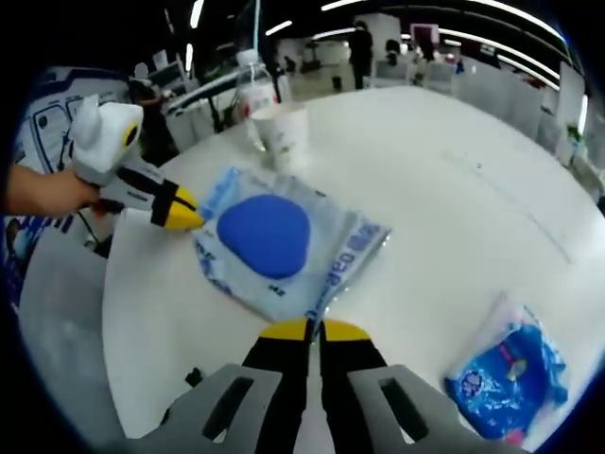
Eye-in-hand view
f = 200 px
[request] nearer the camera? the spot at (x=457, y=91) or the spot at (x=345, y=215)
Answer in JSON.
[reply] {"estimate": "spot at (x=345, y=215)"}
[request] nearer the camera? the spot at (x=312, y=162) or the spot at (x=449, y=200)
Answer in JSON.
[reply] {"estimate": "spot at (x=449, y=200)"}
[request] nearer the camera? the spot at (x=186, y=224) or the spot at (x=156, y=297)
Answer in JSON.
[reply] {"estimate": "spot at (x=156, y=297)"}
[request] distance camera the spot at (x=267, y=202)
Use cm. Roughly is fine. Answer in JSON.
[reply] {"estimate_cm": 20}
